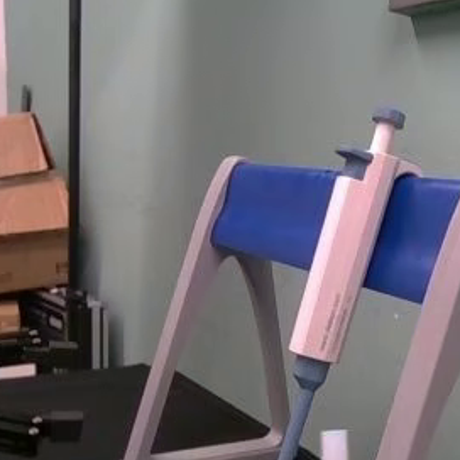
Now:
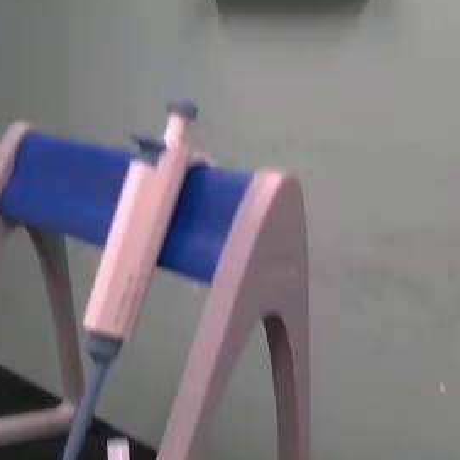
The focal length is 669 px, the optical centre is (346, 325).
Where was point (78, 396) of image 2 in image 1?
[285, 425]
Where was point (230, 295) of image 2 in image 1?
[445, 310]
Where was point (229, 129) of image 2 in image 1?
[429, 153]
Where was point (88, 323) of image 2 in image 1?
[294, 347]
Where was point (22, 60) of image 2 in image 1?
[235, 110]
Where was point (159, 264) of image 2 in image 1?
[366, 285]
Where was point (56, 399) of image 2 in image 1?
[265, 429]
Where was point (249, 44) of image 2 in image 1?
[448, 65]
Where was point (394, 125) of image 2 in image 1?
out of view
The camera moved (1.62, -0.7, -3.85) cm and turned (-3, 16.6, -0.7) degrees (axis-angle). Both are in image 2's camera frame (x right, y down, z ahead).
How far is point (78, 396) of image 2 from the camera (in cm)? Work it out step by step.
In image 1: (285, 425)
Lens distortion: small
Without the rotation = (285, 425) rotated by (3, -16.6, 0.7) degrees = (78, 393)
Shift in y = 393 - 396 = -3 px, too small to triangulate
Estimated depth ≈ 63.9 cm
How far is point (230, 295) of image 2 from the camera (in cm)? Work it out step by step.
In image 1: (445, 310)
Lens distortion: small
Without the rotation = (445, 310) rotated by (3, -16.6, 0.7) degrees = (250, 275)
Shift in x = 250 - 230 = 20 px
Pixels from centre = 250 - 346 = -96 px
Depth = (focal length · move right - pixels from centre · move ahead) / shift = (669 · 1.62 - (-96) · (-3.85)) / 20 = (1083.78 - 369.6) / 20 = 714.18 / 20 = 35.7 cm
